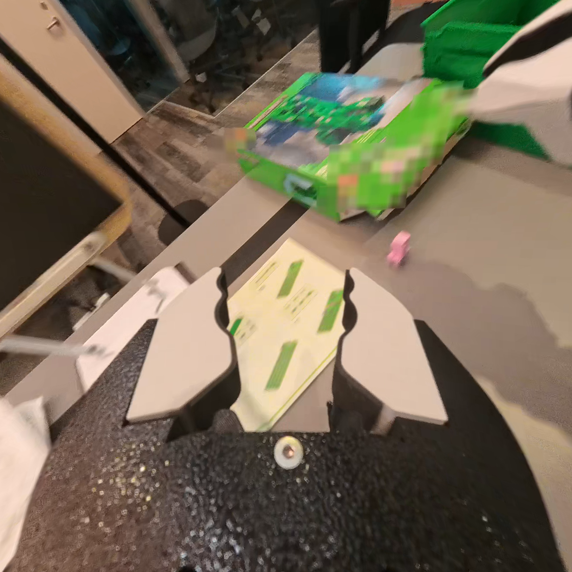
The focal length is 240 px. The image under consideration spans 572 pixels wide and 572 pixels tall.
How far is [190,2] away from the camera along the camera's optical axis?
6.756ft

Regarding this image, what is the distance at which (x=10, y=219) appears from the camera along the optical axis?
0.227 metres

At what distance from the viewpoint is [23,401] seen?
420mm

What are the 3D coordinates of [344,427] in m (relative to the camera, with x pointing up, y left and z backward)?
(-0.035, -0.014, -0.059)

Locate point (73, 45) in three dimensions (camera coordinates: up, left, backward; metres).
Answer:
(2.300, 2.029, -2.294)

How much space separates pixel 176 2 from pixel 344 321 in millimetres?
3327

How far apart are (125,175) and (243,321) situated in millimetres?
2716

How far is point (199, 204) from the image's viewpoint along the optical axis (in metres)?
1.570

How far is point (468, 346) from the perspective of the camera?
0.806ft

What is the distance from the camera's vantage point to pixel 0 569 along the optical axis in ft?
0.856

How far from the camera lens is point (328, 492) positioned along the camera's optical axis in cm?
4.4

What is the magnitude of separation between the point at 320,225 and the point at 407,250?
13.8 cm

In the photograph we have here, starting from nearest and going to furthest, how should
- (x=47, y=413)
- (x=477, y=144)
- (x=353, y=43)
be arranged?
(x=477, y=144) < (x=47, y=413) < (x=353, y=43)

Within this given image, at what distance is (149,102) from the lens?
2.955m

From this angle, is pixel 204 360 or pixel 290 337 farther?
pixel 290 337

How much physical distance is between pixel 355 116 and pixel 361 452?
1.390 feet

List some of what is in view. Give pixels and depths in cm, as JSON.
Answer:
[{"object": "open instruction booklet", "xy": [291, 334], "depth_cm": 31.3}, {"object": "grey bench", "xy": [479, 247], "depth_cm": 28.6}]

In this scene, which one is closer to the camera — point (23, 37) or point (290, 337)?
point (290, 337)
